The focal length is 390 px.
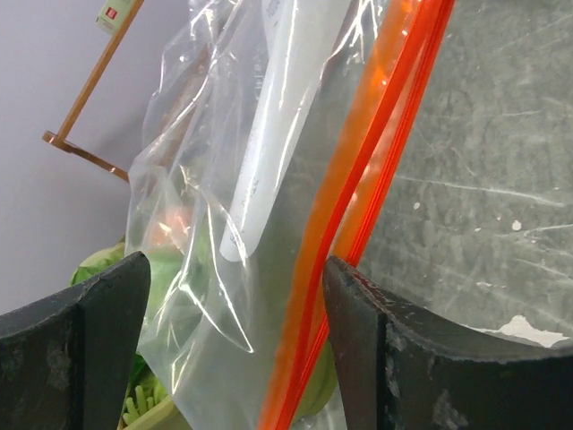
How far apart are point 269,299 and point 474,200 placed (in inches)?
10.43

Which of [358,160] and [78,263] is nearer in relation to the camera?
[358,160]

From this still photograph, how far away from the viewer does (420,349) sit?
6.9 cm

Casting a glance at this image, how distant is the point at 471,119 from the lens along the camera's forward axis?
39.4cm

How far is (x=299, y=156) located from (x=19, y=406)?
11.3 centimetres

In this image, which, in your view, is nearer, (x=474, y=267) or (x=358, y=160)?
(x=358, y=160)

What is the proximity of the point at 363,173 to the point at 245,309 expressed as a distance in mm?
71

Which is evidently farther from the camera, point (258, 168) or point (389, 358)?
point (258, 168)

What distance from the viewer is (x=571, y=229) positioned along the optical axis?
290 millimetres

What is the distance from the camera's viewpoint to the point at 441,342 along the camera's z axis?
7.4 centimetres

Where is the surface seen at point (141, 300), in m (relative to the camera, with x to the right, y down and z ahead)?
(-0.053, 0.031, 0.135)

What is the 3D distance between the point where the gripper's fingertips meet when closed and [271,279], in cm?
1.7

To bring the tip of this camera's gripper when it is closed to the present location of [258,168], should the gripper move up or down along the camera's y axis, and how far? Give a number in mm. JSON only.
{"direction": "up", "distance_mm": 36}

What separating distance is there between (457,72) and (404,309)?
0.414 m

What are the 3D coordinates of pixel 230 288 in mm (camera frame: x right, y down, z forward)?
(-23, 31, 159)

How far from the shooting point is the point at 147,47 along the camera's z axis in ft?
2.374

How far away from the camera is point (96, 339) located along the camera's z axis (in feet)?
0.317

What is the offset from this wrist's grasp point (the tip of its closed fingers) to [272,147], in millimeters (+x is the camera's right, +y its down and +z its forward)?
(14, -44, 0)

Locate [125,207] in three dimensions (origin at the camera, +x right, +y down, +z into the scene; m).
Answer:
(-0.285, -0.013, 0.660)

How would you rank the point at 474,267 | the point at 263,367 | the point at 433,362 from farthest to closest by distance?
the point at 474,267, the point at 263,367, the point at 433,362

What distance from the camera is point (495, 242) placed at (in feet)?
1.064

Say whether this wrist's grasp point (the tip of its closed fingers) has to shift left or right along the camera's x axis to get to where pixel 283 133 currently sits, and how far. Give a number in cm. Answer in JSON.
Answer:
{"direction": "right", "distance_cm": 1.9}

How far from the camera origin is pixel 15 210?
548 mm

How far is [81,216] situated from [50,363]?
0.610 metres

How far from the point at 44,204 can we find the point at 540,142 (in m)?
0.638

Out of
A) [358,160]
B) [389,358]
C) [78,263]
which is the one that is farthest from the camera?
[78,263]

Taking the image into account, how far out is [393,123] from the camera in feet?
0.442
